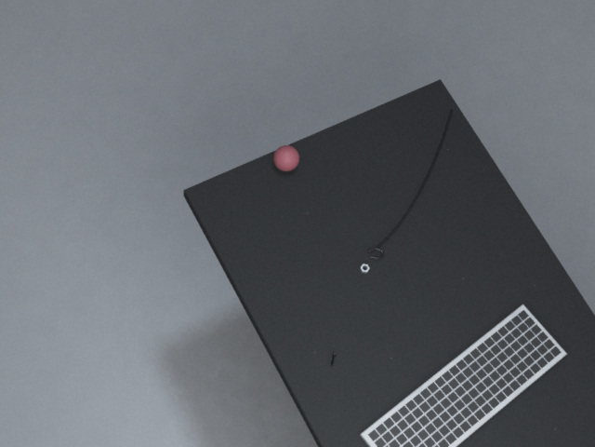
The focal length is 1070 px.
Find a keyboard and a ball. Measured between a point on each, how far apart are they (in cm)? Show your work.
Keyboard: at (470, 386), depth ≈ 208.4 cm
Ball: at (285, 157), depth ≈ 220.4 cm
Gap across the image ≈ 57.8 cm
Depth gap = 220.4 − 208.4 = 12.0 cm
Straight-line distance = √(gap across the image² + depth gap²) = √(57.8² + 12.0²) = 59.0 cm
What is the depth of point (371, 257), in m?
2.185
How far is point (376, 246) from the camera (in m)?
2.196
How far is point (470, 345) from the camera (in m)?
2.124
